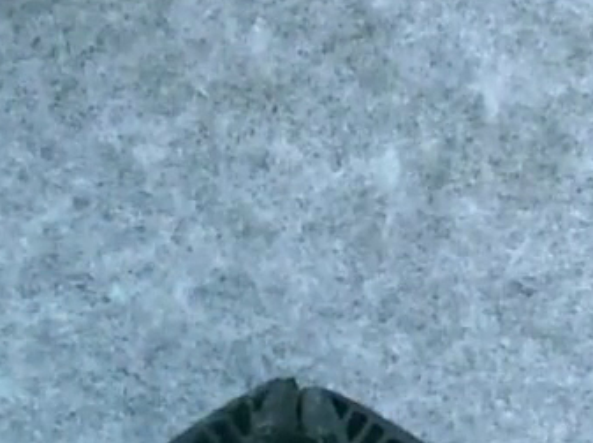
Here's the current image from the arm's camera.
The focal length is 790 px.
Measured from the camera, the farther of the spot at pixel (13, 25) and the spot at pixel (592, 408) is the spot at pixel (13, 25).
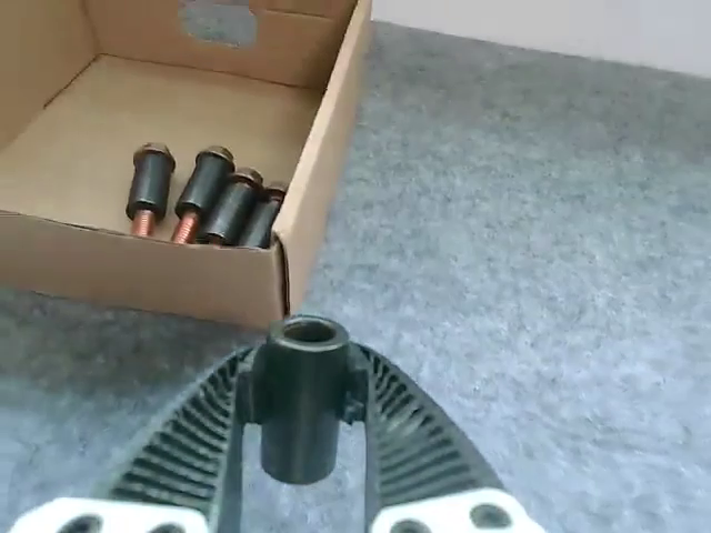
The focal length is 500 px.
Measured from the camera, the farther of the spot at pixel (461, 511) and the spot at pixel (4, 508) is the spot at pixel (4, 508).
